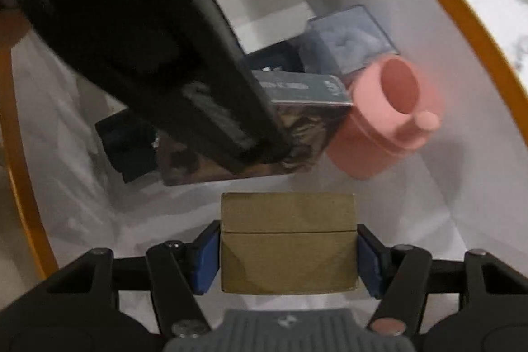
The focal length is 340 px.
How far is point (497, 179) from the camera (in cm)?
17.3
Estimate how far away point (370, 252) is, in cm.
11.1
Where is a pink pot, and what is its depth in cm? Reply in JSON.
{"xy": [390, 121], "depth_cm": 17.2}
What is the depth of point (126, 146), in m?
0.188
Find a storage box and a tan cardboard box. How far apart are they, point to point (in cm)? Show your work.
Storage box: pixel (521, 117), depth ≈ 14.2 cm
Tan cardboard box: pixel (289, 221), depth ≈ 13.1 cm
Difference across the image ≈ 12.6 cm
Depth difference = 14.2 − 13.1 = 1.1 cm
Distance = √(difference across the image² + depth difference²) = √(12.6² + 1.1²) = 12.6 cm
